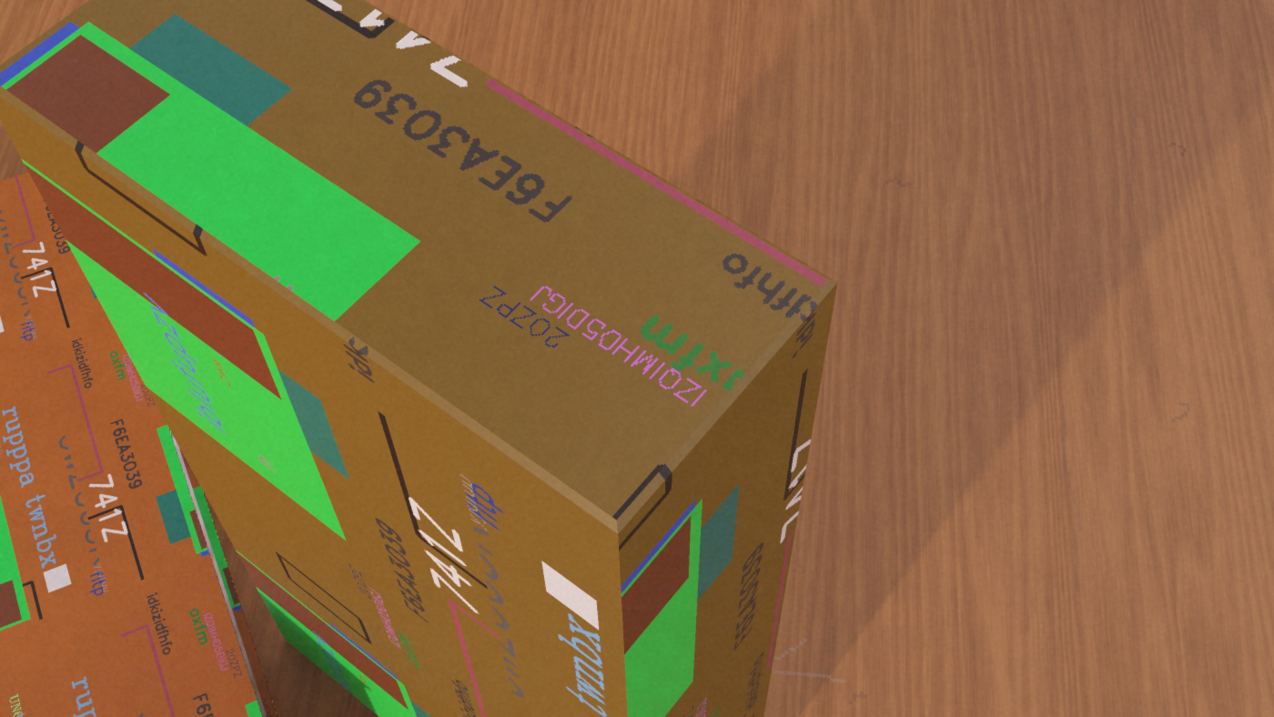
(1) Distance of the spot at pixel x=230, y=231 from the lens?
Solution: 0.166 meters
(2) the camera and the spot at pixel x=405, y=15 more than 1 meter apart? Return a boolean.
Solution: false
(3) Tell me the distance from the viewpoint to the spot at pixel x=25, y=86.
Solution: 0.178 meters
